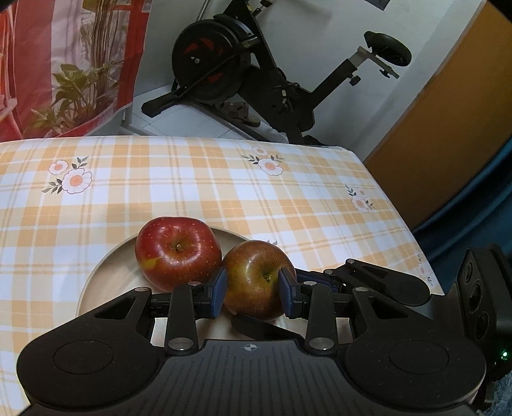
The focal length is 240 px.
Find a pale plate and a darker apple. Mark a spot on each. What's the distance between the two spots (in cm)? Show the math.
Pale plate: at (106, 275), depth ≈ 16.4 cm
Darker apple: at (256, 278), depth ≈ 15.1 cm
Gap in the image plane ≈ 12.1 cm
Depth gap = 16.4 − 15.1 = 1.3 cm
Straight-line distance = √(gap in the image plane² + depth gap²) = √(12.1² + 1.3²) = 12.2 cm
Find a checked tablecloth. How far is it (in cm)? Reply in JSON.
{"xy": [288, 198], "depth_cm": 32.6}
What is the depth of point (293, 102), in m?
0.976
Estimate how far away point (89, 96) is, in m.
0.537
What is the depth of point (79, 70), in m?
0.436
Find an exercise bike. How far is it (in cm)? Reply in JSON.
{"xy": [256, 70], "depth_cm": 97.4}
